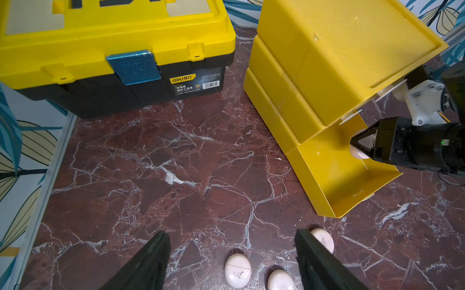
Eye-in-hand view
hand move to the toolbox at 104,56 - left: 0.192 m / up: 0.088 m / forward: 0.210 m
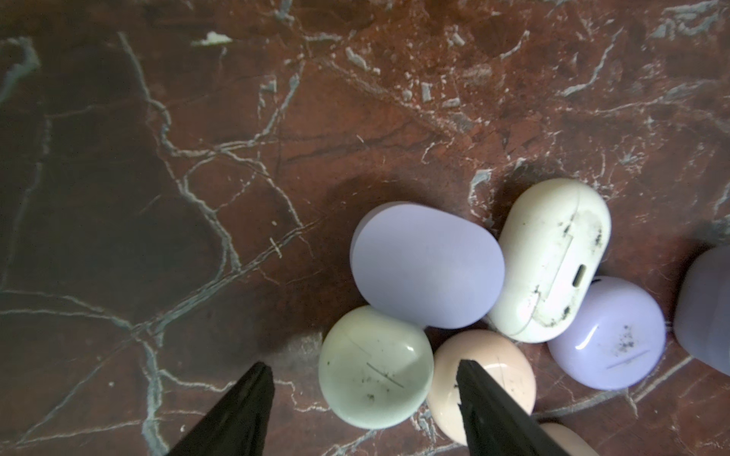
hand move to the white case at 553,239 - right: 0.073 m / up: 0.039 m / forward: 0.024 m
